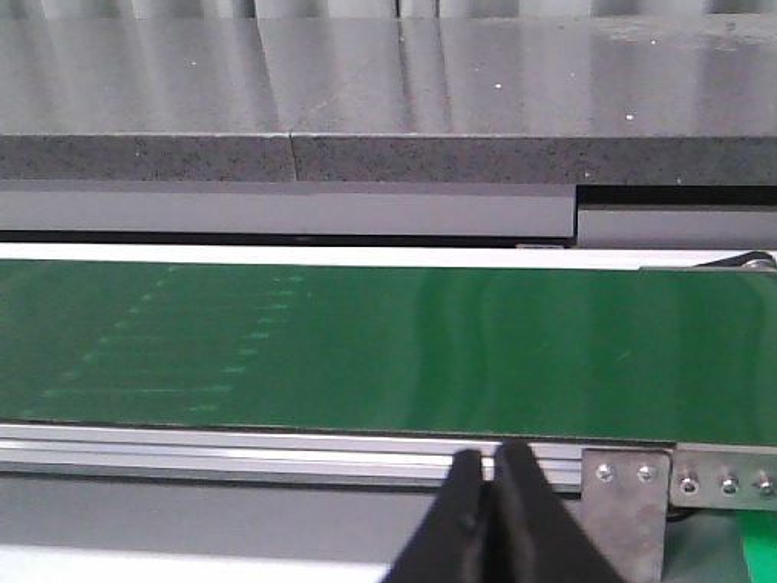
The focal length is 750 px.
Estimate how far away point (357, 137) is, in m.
0.56
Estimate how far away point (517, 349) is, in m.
0.34
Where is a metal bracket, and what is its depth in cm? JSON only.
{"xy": [624, 484], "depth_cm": 28.2}
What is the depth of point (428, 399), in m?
0.31
